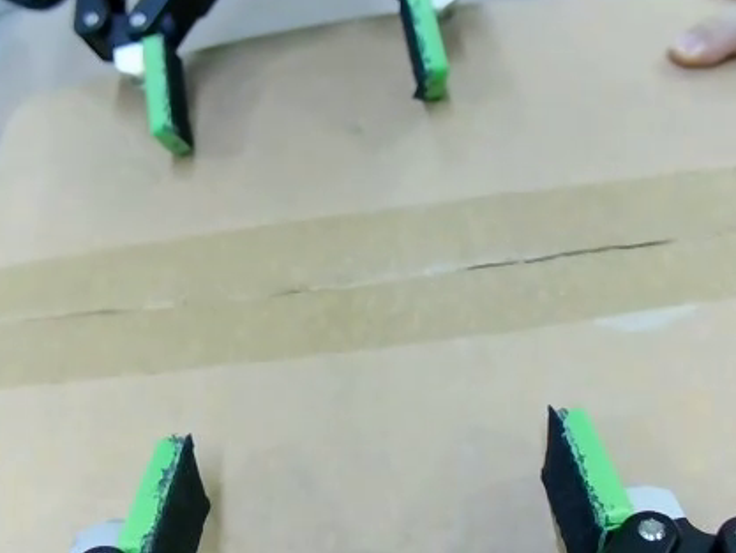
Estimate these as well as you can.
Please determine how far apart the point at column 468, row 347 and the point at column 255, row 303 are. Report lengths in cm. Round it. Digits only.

6

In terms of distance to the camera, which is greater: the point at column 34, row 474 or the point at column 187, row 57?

point at column 187, row 57

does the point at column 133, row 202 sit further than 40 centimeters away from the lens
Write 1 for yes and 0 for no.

0

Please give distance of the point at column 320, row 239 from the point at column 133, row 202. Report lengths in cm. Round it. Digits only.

7

